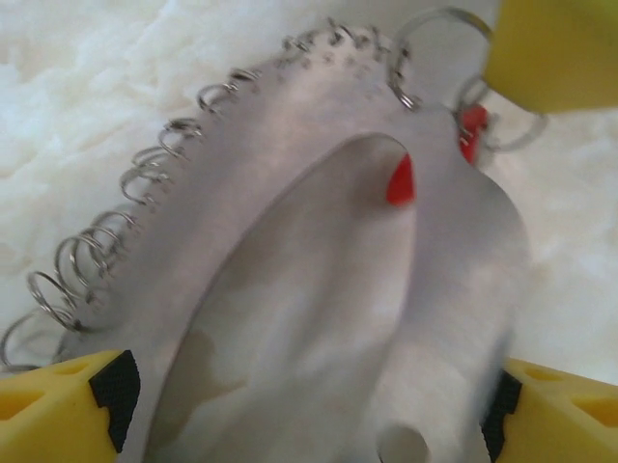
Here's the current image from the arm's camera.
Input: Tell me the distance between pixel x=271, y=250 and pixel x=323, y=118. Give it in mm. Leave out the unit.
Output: 48
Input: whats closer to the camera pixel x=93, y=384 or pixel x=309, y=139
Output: pixel x=93, y=384
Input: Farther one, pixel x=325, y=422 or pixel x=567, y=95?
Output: pixel x=325, y=422
